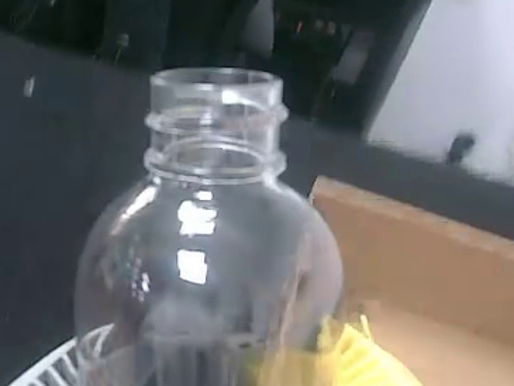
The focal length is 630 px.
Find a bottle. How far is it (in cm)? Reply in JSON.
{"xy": [209, 282], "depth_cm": 8.6}
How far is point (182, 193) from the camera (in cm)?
9.1
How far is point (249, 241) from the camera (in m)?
0.088
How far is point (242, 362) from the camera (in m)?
0.088
